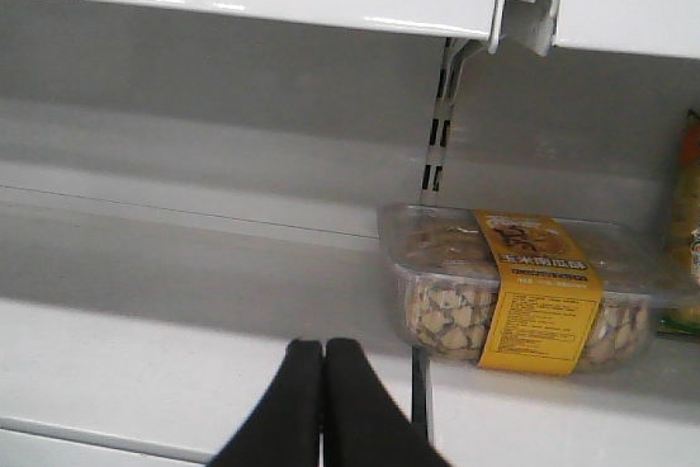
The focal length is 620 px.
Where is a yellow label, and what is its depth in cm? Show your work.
Location: (549, 293)
Edges: (500, 293), (601, 289)
Size in pixels = sqrt((601 - 500)**2 + (293 - 289)**2) = 101 px
Real size ~ 7.1 cm
Distance = focal length * real size / size in pixels = 620 * 7.1 / 101 = 43.6 cm
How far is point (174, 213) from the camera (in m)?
0.721
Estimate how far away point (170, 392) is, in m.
0.450
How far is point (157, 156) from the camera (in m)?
0.703
